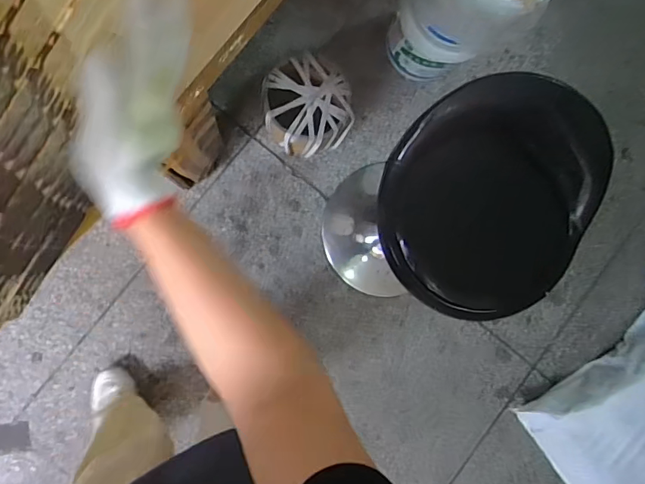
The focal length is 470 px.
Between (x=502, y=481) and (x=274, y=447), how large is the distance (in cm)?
129.3

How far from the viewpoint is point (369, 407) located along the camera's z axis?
132.7 centimetres

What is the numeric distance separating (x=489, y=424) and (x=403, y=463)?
0.287m

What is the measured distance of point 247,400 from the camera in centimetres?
37.5

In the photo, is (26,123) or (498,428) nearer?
(26,123)

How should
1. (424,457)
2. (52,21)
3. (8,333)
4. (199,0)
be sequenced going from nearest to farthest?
(52,21) → (199,0) → (8,333) → (424,457)

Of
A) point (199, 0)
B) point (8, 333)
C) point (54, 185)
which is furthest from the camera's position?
point (8, 333)

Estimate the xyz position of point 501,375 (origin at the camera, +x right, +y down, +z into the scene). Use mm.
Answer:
(529, 395, 1381)

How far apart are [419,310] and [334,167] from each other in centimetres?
47.6

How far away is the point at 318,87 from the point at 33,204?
872 mm

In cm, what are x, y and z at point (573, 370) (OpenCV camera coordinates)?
(74.0, 37.8, 137.8)

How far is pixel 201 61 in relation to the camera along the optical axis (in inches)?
17.71

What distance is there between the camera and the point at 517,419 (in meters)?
1.354

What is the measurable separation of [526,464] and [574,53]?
3.925 ft

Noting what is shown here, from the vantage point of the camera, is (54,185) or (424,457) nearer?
(54,185)

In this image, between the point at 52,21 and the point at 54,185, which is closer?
the point at 52,21

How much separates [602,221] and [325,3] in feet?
3.562

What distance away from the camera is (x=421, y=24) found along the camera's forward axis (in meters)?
1.080

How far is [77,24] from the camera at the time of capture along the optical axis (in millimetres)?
284

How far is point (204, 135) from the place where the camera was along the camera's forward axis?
0.957 m

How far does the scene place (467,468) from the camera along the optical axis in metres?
1.369

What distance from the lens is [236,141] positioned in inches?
49.35

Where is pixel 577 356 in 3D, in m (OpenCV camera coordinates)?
(0.774, 0.348, 1.420)
